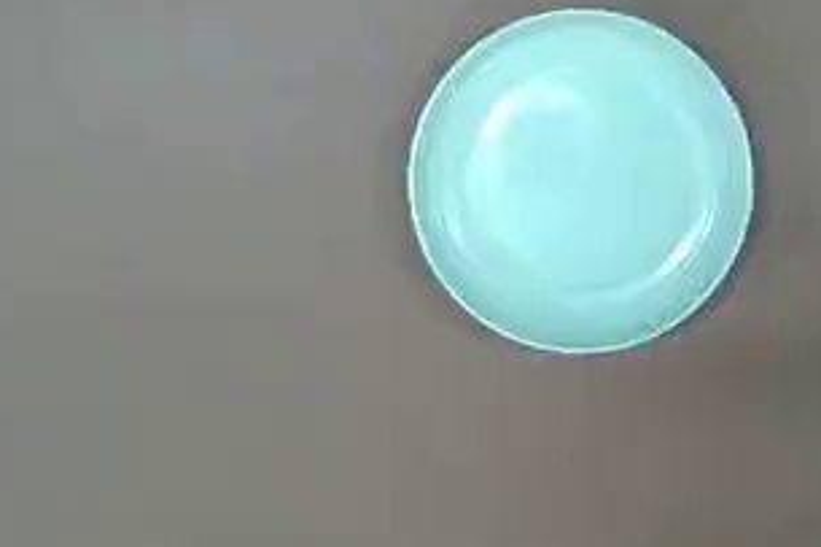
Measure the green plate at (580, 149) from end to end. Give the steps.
Real size ≈ 20.0 cm
Edges: (410, 181), (752, 181)
Size in the image = 752 − 410 = 342 px
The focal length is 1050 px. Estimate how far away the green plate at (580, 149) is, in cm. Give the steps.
Distance from the camera = focal length × real size ÷ size in the image = 1050 × 20.0 ÷ 342 = 61.4 cm
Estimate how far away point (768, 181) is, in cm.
62.7
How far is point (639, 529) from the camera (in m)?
0.654
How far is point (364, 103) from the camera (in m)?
0.630
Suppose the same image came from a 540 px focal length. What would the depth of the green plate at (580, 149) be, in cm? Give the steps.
Distance from the camera = focal length × real size ÷ size in the image = 540 × 20.0 ÷ 342 = 31.6 cm
